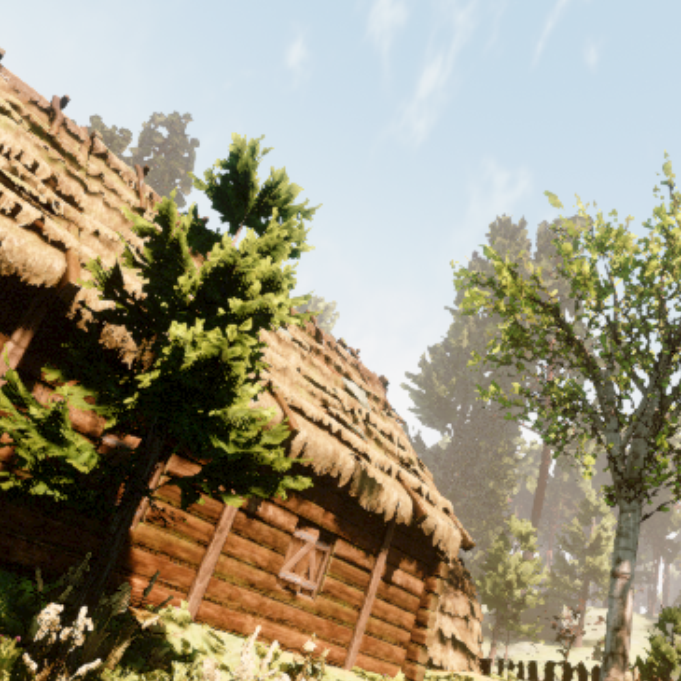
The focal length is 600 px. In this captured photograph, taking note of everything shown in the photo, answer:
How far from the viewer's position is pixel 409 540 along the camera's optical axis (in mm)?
12746

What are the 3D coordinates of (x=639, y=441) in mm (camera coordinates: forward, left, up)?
(17652, -8909, -3089)

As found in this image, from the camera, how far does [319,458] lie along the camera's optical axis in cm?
1064

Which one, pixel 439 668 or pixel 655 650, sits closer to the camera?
pixel 439 668

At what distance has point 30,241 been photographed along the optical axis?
25.2 ft

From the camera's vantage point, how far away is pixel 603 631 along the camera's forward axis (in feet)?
221

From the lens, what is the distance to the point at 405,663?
1225 centimetres

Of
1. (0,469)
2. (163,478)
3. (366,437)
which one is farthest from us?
(366,437)

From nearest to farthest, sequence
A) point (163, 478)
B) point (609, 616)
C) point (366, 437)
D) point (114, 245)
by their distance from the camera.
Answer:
point (163, 478)
point (114, 245)
point (366, 437)
point (609, 616)

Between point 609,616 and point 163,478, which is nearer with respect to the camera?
point 163,478

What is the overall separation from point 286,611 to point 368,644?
2.47m

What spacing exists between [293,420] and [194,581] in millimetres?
2966

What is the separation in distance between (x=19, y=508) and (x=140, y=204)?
667cm

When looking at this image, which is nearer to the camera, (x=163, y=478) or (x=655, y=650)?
(x=163, y=478)

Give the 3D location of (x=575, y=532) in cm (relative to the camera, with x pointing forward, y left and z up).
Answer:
(6469, -2609, -2161)

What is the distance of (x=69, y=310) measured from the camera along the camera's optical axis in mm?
7746

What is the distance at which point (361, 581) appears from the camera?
38.0ft

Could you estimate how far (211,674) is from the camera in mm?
5877

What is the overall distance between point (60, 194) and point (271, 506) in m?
6.14

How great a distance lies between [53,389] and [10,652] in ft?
11.7

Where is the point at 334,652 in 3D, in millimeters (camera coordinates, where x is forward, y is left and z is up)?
(10908, 115, -5992)

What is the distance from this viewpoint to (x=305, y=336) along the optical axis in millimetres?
14838

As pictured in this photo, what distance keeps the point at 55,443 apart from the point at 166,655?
368 centimetres
